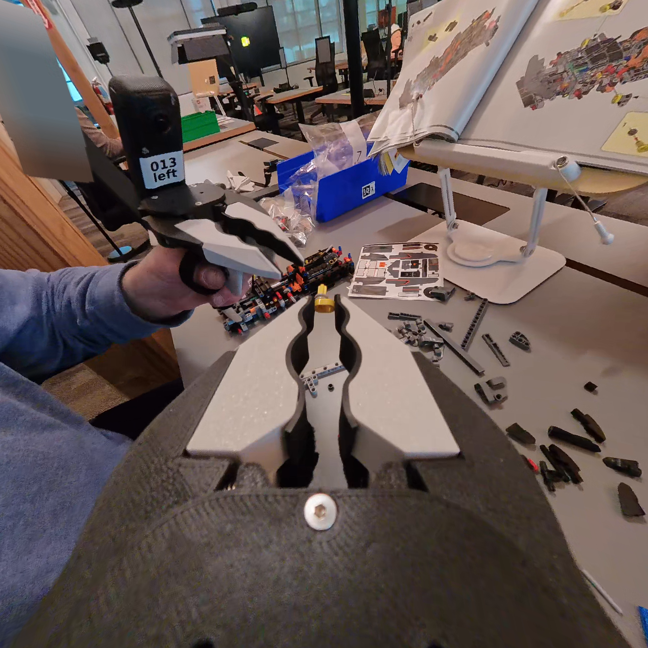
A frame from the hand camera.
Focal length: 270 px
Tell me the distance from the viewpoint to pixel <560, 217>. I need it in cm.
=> 51.1 cm.
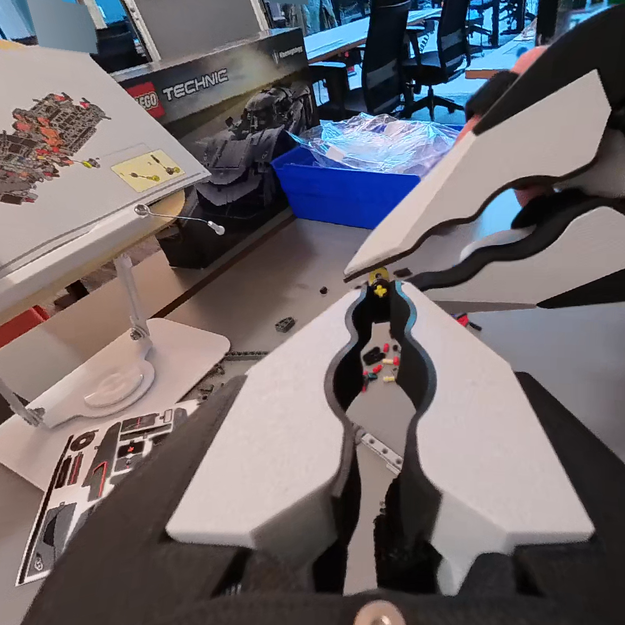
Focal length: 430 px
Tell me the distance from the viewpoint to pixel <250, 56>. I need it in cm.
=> 70.8 cm.
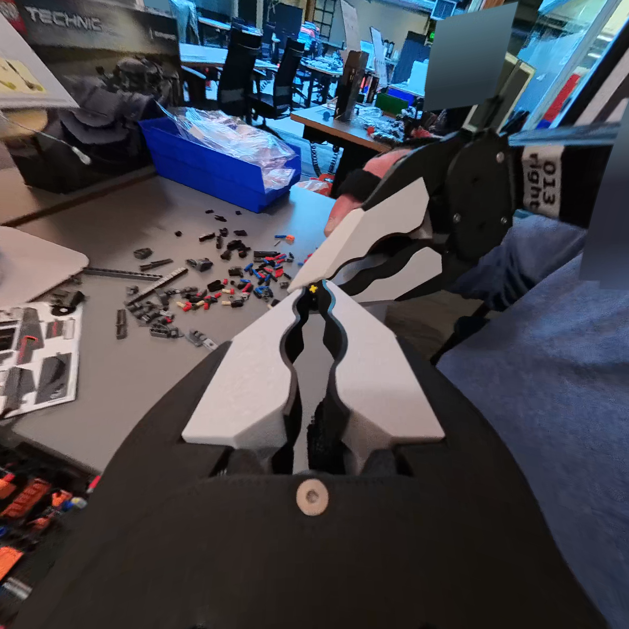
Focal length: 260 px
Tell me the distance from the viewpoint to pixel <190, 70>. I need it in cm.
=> 189.1 cm.
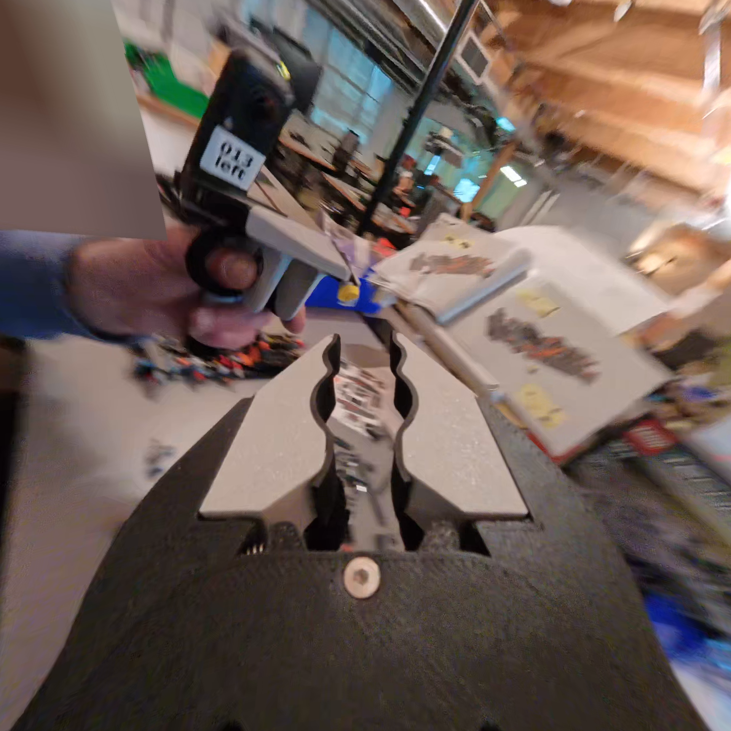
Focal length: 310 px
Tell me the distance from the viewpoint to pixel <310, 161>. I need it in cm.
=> 403.0 cm.
